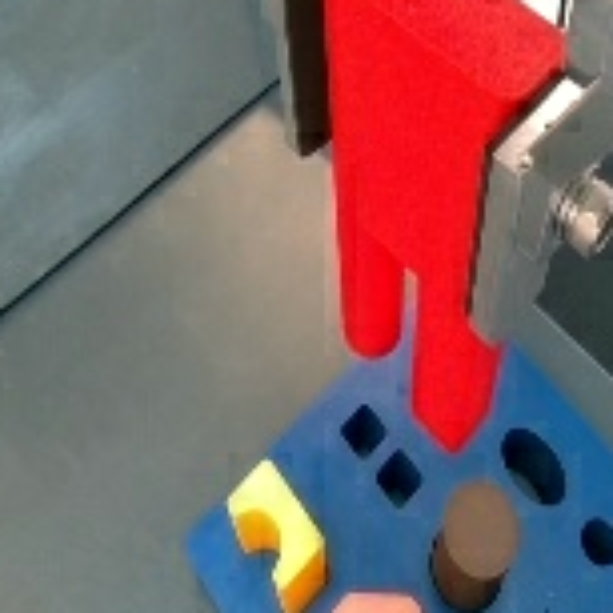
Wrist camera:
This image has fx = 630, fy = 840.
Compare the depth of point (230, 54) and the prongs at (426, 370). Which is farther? point (230, 54)
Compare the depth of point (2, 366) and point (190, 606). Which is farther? point (2, 366)
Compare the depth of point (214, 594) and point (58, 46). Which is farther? point (58, 46)
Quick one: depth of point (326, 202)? ~548 mm
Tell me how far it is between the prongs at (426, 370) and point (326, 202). ~392 mm
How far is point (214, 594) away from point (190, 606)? ~56 mm
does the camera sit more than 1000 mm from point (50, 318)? no
